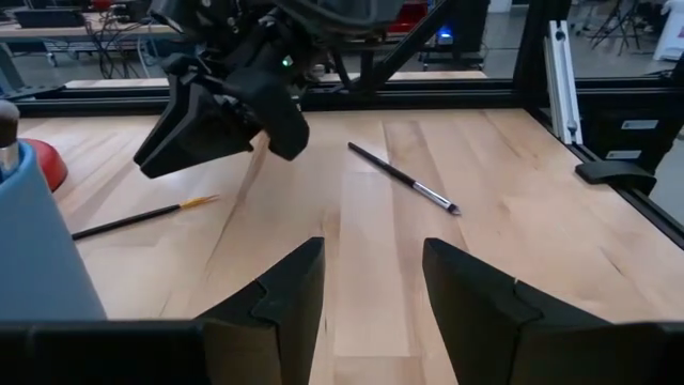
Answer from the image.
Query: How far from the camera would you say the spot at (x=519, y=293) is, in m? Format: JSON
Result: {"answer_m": 0.067}
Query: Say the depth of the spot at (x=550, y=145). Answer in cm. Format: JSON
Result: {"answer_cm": 37.7}
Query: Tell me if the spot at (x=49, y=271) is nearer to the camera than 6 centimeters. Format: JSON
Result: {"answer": false}
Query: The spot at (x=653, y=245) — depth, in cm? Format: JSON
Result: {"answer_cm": 24.6}
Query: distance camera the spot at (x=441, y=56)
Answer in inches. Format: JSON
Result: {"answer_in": 141.6}
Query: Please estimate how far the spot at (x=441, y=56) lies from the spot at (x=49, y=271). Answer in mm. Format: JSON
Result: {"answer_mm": 3941}
